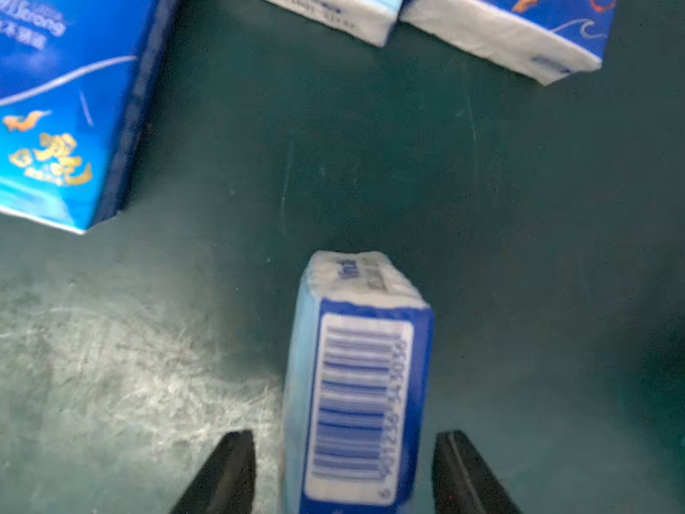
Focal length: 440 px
pixel (398, 256) or pixel (651, 423) farther away:
Pixel (651, 423).
pixel (72, 282) depth:
12.8 centimetres.
distance pixel (448, 419) to pixel (72, 282):
12.5 centimetres.
larger camera distance pixel (57, 4) or pixel (159, 257):
Pixel (159, 257).
real distance pixel (579, 113) to pixel (651, 423):
10.5 centimetres.
pixel (579, 113) camera range:
14.5 centimetres.
pixel (448, 419) depth value:
15.4 centimetres.
